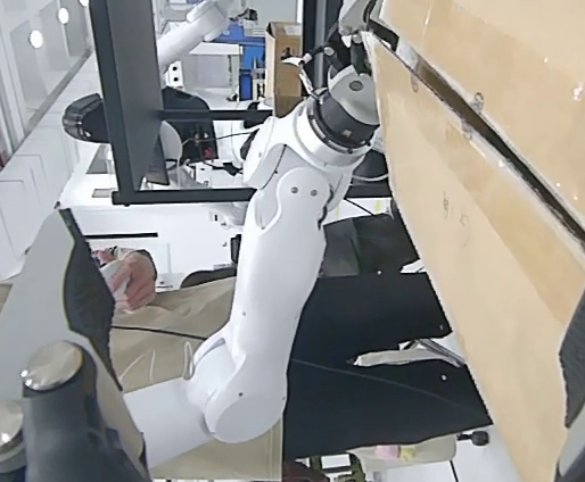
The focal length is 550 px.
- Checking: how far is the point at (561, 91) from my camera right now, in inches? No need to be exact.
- Approximately 5 inches.
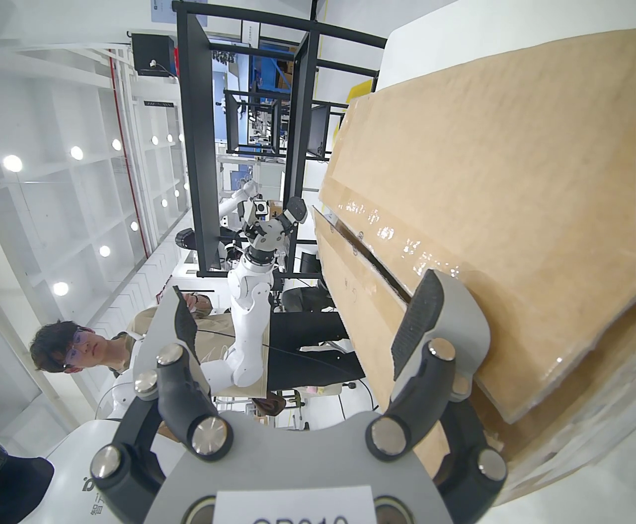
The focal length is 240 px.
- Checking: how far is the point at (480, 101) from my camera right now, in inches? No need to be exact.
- Approximately 4 inches.
